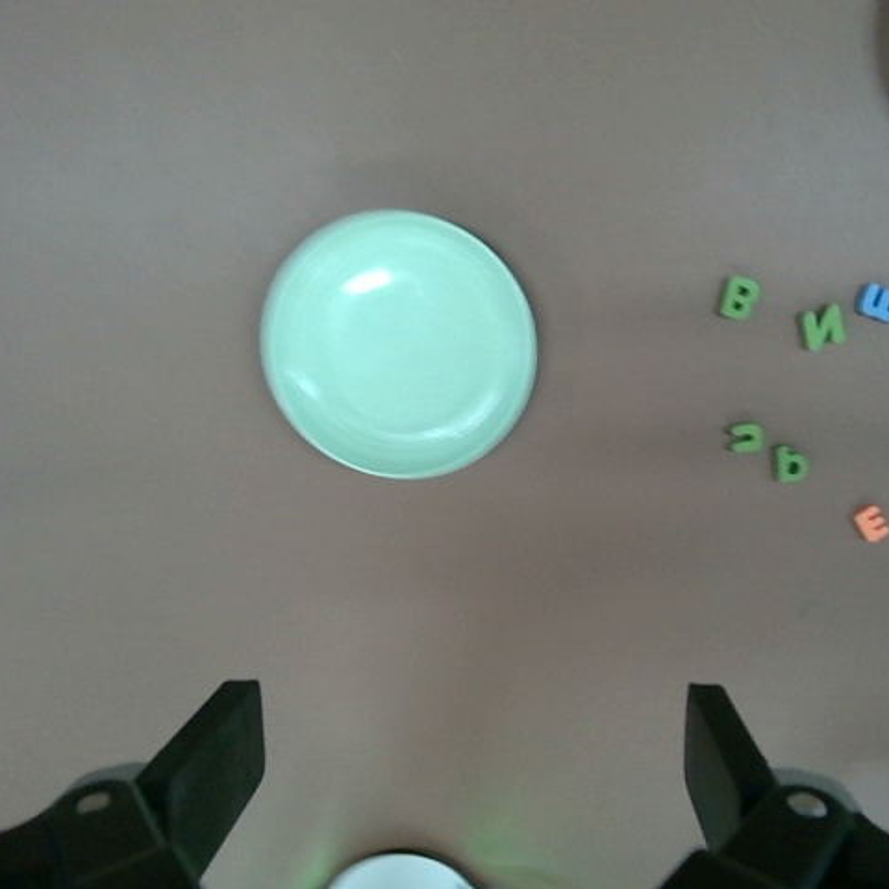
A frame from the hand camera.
**In this wrist-cam shot, is the light green plate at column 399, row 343 right of the fingers?**
no

**Quick one: in the hand's frame, is the light green plate up or down from the tool line, and how far?**
Offset is 11.2cm up.

**Tool tip moves 17cm along its heading. Still short of the light green plate afterwards?**
yes

